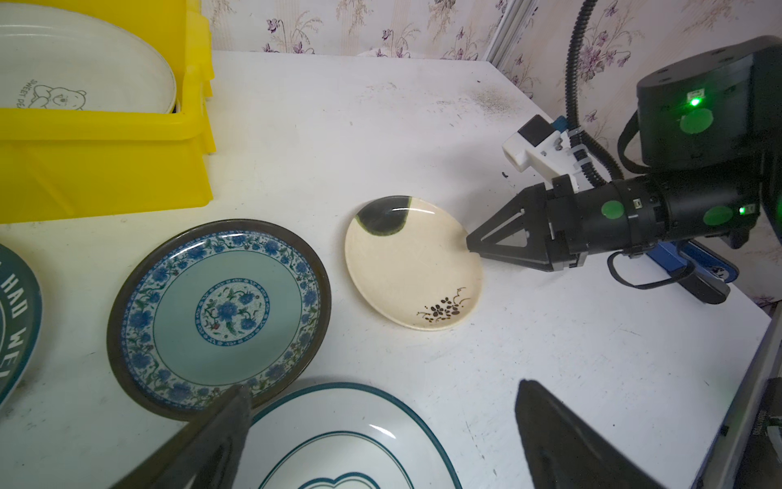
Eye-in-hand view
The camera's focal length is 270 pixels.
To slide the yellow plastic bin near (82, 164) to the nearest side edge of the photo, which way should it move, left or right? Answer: Left.
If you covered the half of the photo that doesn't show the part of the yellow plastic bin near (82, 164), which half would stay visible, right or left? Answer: Left.
